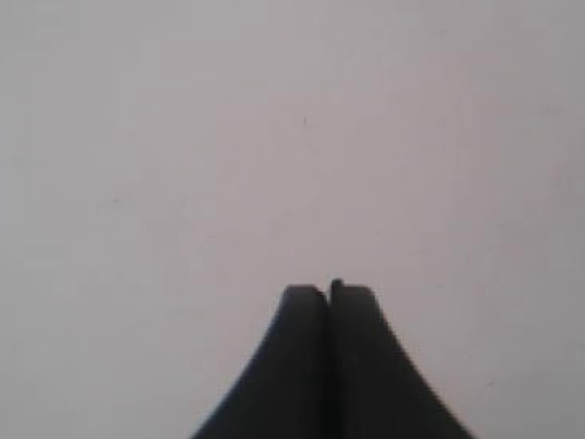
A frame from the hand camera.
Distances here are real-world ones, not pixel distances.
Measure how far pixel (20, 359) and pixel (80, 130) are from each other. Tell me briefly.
Estimated: 11.8 cm.
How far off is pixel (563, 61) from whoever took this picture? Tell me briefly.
Depth: 34.4 cm.
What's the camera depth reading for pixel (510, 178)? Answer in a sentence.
I'd say 30.5 cm.
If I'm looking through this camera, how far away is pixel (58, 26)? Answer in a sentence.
That's 42.8 cm.
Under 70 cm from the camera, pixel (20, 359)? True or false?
true
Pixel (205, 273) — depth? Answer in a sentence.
It's about 30.0 cm away.
